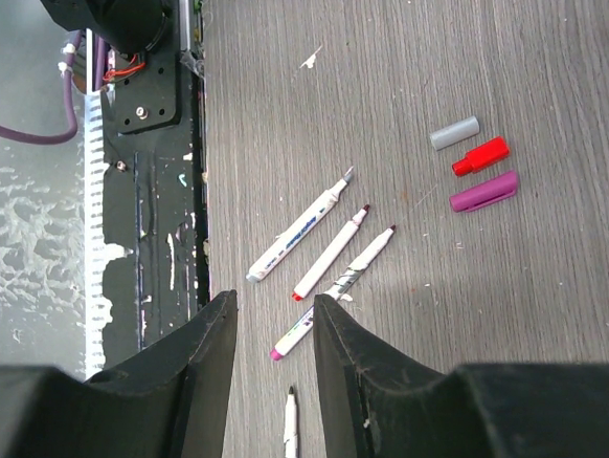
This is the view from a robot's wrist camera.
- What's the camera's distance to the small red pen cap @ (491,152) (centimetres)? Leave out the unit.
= 26.3
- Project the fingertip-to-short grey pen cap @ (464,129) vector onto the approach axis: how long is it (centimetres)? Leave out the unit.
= 15.8
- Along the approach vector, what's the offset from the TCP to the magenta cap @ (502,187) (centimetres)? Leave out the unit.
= 11.6
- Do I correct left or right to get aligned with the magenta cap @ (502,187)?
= right
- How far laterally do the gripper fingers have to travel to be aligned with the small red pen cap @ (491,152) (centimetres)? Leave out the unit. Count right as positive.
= +13.8
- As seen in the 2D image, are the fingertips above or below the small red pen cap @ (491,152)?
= below
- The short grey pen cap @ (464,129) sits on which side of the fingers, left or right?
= right
